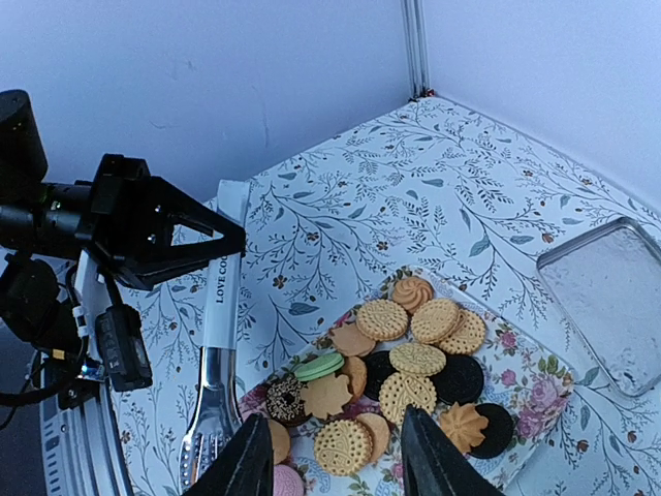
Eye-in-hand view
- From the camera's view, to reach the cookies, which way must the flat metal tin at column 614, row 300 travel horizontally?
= left
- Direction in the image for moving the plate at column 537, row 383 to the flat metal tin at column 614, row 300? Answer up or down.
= up
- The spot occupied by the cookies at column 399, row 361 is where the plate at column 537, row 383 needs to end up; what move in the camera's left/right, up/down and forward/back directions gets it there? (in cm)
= 12.7 left / 2.9 up / 1.3 forward
